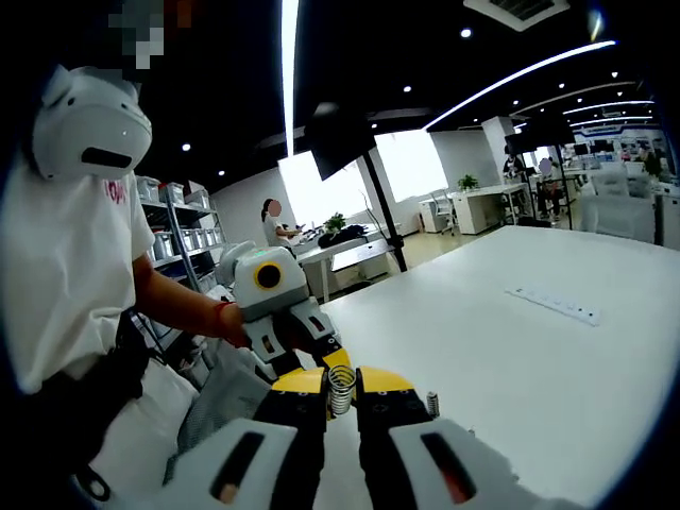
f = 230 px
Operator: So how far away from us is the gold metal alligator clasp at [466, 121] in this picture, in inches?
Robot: This image doesn't seem to have a gold metal alligator clasp in it.
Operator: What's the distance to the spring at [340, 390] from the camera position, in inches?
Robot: Somewhere near 4.0 inches.
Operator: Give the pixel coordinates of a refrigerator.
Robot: This photo doesn't show any refrigerator.
